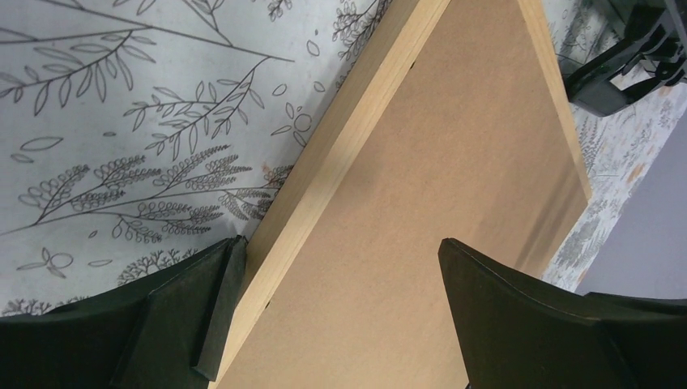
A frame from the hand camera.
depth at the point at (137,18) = 0.097 m
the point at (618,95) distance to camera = 0.298 m
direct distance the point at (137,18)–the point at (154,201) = 0.058 m
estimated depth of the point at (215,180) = 0.133 m
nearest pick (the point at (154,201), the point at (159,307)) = the point at (159,307)
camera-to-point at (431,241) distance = 0.233 m
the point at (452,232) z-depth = 0.245 m
